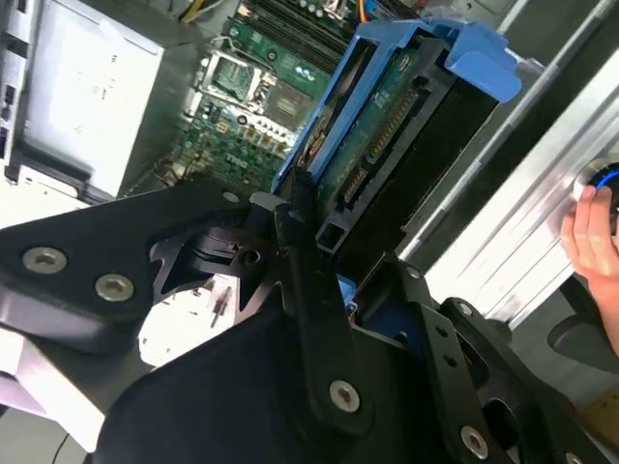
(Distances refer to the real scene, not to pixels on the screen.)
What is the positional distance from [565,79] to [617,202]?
0.817 feet

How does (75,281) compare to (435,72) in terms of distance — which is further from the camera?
(435,72)

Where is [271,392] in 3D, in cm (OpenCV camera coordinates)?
(-0.6, 2.8, 6.7)

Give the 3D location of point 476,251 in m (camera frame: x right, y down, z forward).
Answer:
(0.229, 0.029, 0.519)

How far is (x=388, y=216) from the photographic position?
12.2cm

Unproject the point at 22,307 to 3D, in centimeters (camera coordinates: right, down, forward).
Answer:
(-4.6, 1.2, 6.1)

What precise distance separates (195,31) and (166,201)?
33.4 centimetres

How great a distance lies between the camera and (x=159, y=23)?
0.32 m

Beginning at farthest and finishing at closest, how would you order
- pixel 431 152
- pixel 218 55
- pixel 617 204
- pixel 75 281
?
pixel 617 204 → pixel 218 55 → pixel 431 152 → pixel 75 281

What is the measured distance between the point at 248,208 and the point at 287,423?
0.07 meters

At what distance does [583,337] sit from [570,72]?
559mm

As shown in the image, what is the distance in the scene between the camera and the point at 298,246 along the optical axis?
99 mm

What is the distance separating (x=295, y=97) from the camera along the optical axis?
40.8 centimetres

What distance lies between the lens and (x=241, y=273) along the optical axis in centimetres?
10.9

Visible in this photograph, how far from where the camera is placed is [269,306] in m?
0.09

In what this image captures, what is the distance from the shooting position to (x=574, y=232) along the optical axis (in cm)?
44.9

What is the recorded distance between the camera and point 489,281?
0.54 m

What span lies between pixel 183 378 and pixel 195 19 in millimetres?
401

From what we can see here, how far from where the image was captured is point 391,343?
89 millimetres

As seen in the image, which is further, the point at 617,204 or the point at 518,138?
the point at 617,204

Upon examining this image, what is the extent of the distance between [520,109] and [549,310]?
1.65m

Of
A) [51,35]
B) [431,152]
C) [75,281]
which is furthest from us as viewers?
[51,35]

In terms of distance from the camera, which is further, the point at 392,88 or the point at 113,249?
the point at 392,88
